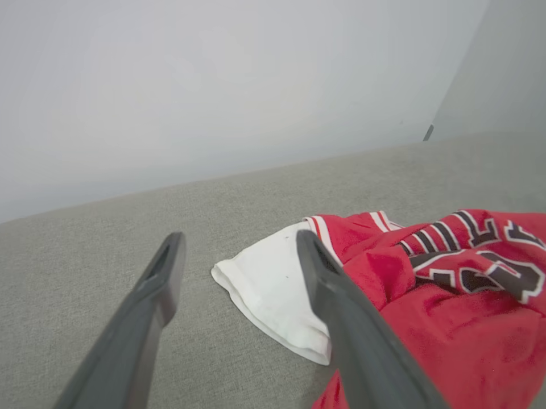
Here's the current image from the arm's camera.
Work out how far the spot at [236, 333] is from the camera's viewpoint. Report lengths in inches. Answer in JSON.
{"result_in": 9.5}
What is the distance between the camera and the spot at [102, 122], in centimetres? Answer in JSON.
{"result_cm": 41.0}
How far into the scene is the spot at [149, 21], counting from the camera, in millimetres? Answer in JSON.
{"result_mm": 355}
